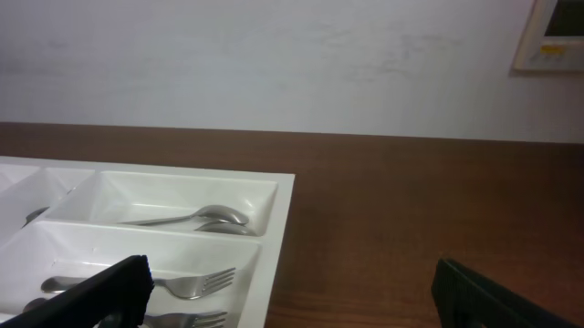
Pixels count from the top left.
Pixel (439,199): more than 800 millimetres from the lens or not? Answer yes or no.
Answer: No
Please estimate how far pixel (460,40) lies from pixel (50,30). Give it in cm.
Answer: 78.3 centimetres
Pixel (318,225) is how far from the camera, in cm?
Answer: 37.2 centimetres
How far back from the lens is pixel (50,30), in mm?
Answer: 580 millimetres
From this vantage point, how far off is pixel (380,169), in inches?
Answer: 19.4 inches
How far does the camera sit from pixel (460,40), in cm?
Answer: 52.7 centimetres
